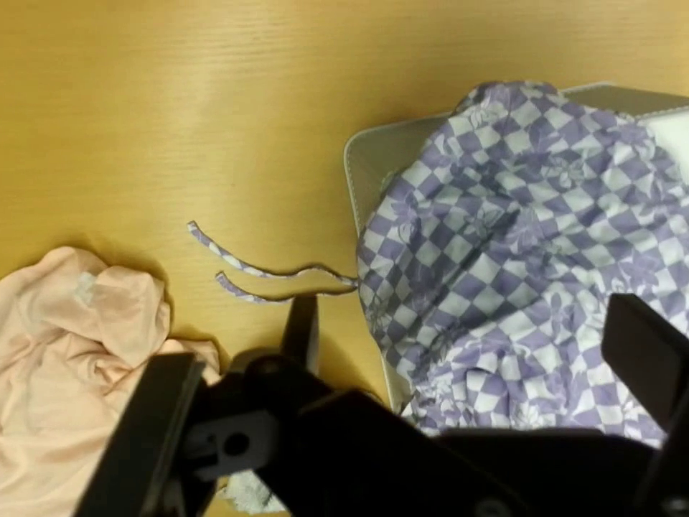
I'm checking: pixel (463, 349) further than 60 centimeters from the camera? -> no
What's the z-distance of pixel (442, 131) from the camera? Give it in centimetres. A rough figure will do. -> 35
depth check: pixel (565, 138) beyond pixel (446, 82)? -> no
Which is closer: pixel (469, 401), pixel (393, 95)? -> pixel (469, 401)
Report the depth value at pixel (545, 323). Give it in centimetres. A rough figure will do. -> 30
If you stretched a string from pixel (393, 95) straight to pixel (446, 82), how long would it be? Give it in centimetres. A rough figure will do. -> 5
Find the real distance, not the image one, between pixel (442, 131) and pixel (545, 323). Give it in centimetres. A rough figure will do. -> 14
